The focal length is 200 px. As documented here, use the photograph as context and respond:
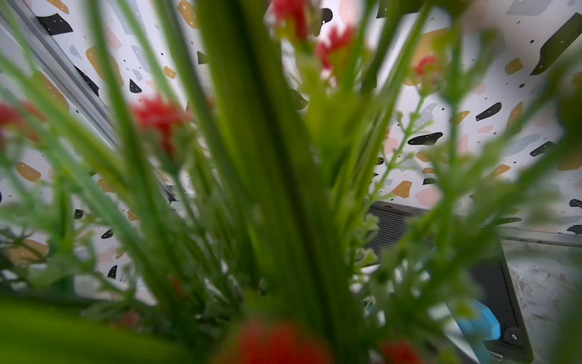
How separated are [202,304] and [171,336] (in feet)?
0.045

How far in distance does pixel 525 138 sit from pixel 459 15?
22.5 cm

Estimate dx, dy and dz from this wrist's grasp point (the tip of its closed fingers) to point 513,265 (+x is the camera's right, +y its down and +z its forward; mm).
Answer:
(461, 96, 319)

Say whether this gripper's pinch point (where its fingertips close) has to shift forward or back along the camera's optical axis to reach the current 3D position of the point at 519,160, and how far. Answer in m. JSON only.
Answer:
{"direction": "forward", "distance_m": 0.253}

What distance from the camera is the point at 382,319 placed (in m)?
0.078

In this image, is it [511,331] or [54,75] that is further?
[54,75]

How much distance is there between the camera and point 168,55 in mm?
330

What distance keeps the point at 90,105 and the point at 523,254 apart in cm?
93.1

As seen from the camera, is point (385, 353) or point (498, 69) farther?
point (498, 69)

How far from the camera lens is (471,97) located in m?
0.293

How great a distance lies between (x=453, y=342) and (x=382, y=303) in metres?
0.228

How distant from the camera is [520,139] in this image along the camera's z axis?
32.2cm

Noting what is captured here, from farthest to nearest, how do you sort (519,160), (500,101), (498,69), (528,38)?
1. (519,160)
2. (500,101)
3. (498,69)
4. (528,38)

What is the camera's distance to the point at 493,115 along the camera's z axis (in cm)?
30.5

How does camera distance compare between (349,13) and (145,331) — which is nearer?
(145,331)

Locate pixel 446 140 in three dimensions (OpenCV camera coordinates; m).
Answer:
(0.270, -0.076, 0.346)

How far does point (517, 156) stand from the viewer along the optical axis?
0.343 metres

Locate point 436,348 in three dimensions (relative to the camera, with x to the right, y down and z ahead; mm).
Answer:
(47, 47, 63)

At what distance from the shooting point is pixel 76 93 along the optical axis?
1.249 ft

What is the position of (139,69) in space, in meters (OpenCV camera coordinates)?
(-0.258, -0.194, 0.355)

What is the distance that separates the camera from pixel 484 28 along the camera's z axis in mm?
240

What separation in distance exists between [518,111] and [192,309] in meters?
0.456

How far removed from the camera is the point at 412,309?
0.076m

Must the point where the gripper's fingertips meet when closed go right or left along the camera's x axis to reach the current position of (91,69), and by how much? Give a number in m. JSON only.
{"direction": "left", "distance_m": 0.354}

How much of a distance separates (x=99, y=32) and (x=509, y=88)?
0.608 m

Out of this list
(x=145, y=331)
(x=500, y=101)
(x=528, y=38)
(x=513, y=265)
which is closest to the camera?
(x=145, y=331)

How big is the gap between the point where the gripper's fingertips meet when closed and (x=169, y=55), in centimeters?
39.5
